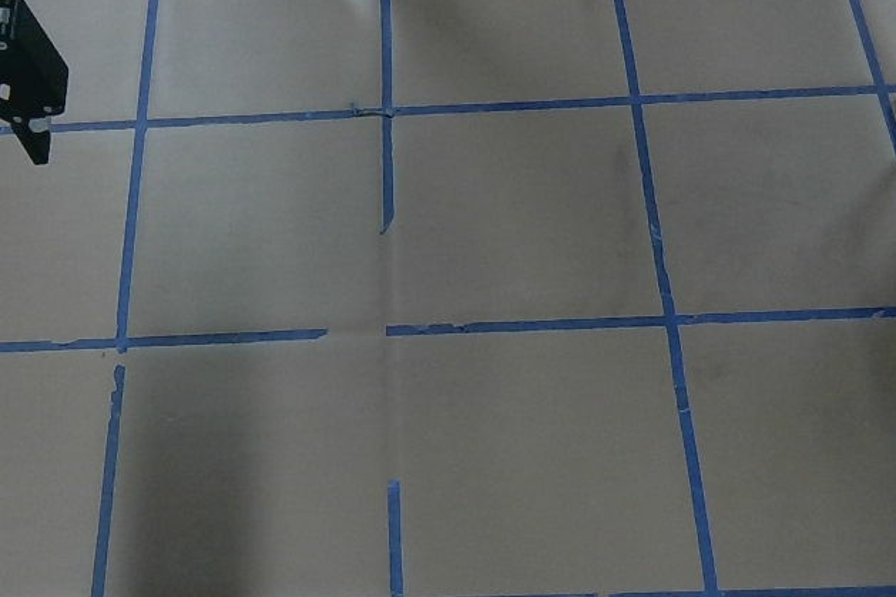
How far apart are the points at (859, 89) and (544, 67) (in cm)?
30.2
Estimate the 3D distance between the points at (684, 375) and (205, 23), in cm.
60.2
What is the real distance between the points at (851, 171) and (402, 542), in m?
0.544
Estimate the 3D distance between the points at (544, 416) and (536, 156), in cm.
26.5
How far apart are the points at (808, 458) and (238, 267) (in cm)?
51.8
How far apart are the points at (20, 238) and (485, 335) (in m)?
0.448
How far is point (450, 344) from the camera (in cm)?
87.4
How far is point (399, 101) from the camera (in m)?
0.988
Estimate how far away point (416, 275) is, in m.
0.905
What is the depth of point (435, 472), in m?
0.831
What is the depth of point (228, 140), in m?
0.981
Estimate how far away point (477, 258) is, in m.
0.907
